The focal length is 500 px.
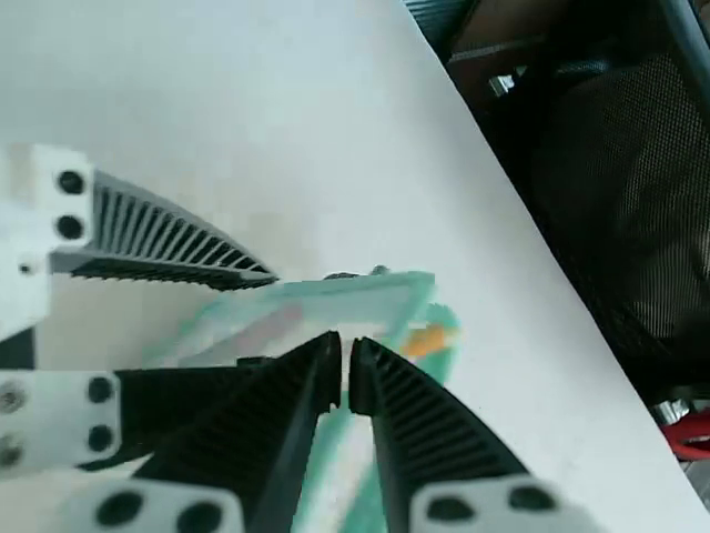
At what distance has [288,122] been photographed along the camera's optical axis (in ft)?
1.387

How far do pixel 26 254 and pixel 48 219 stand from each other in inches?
0.39

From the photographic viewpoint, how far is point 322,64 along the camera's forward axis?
452 millimetres

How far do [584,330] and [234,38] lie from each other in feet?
1.309

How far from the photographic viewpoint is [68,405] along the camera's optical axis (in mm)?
107

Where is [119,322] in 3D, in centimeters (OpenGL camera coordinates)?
(-14.8, -4.0, -32.5)

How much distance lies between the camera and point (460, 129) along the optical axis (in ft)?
1.575

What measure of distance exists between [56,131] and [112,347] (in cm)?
15.4

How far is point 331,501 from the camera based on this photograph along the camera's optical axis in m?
0.343

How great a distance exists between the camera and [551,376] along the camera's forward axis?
0.431m

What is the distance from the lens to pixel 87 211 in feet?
0.419

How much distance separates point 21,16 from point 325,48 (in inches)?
9.26

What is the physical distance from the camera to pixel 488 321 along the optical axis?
16.80 inches

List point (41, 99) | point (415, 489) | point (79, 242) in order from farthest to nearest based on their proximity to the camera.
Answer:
point (41, 99) → point (79, 242) → point (415, 489)

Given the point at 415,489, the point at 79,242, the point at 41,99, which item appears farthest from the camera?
the point at 41,99

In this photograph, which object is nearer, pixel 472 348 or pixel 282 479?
pixel 282 479

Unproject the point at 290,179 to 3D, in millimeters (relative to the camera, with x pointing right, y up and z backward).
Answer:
(-48, 65, -407)

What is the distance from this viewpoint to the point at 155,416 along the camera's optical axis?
0.123 metres

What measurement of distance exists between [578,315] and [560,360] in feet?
0.162

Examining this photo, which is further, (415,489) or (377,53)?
(377,53)

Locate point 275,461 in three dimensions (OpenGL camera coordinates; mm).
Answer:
(-12, -34, -85)

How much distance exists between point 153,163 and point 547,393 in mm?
363

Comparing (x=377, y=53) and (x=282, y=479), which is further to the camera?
(x=377, y=53)
